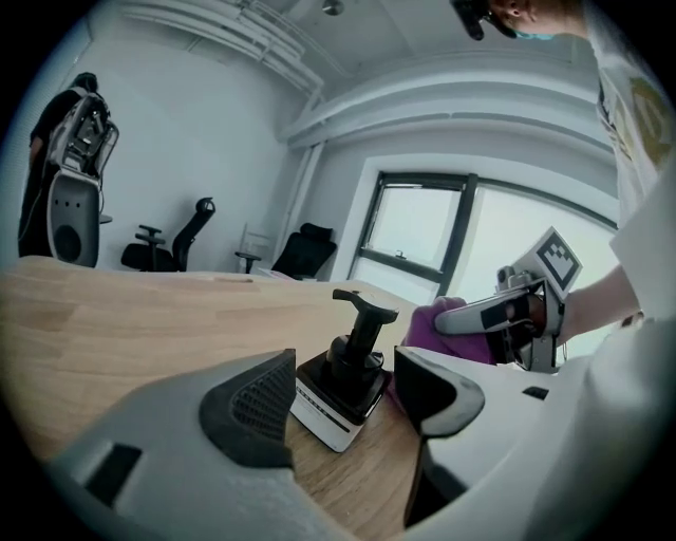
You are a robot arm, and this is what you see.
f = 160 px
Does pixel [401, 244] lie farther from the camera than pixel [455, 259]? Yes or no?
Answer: yes
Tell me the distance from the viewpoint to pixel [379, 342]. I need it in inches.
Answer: 12.4 inches
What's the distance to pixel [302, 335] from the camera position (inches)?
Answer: 10.5 inches
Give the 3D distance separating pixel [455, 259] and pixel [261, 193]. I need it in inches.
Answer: 82.6 inches
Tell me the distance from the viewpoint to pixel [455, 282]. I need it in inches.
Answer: 43.8 inches
